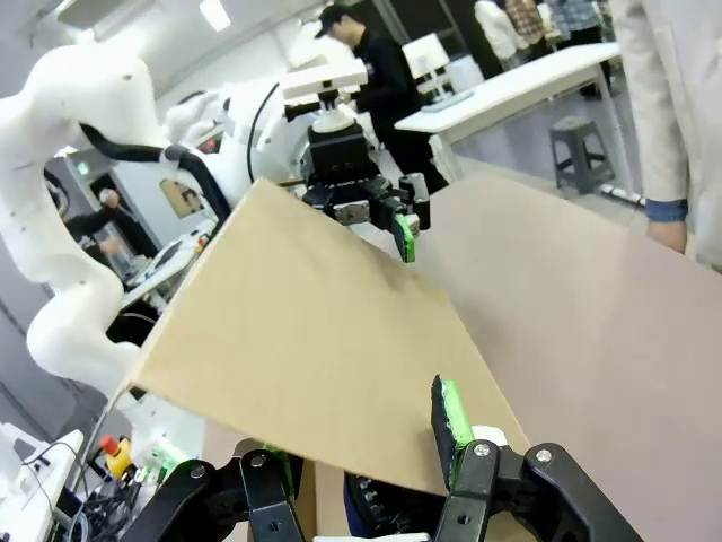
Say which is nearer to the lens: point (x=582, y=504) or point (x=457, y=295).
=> Point (x=582, y=504).
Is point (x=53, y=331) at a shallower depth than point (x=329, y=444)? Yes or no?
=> No.
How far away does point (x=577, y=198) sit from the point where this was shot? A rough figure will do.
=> 215 centimeters.
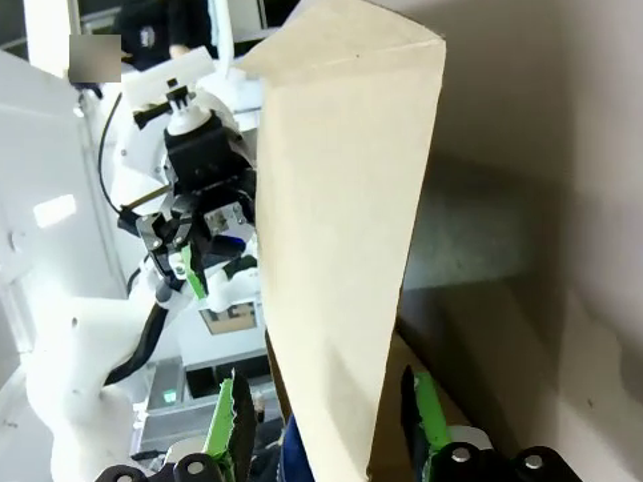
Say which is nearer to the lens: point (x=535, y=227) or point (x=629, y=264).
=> Point (x=629, y=264).
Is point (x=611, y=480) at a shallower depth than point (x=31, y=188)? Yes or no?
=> Yes.
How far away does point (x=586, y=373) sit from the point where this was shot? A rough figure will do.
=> 14 centimeters.
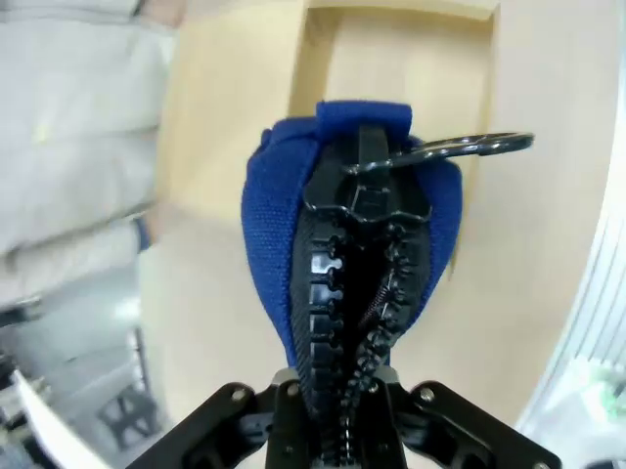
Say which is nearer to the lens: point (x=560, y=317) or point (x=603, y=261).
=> Point (x=560, y=317).
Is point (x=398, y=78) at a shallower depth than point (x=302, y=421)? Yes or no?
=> No.
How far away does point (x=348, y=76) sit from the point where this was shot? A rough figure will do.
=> 38 centimeters.
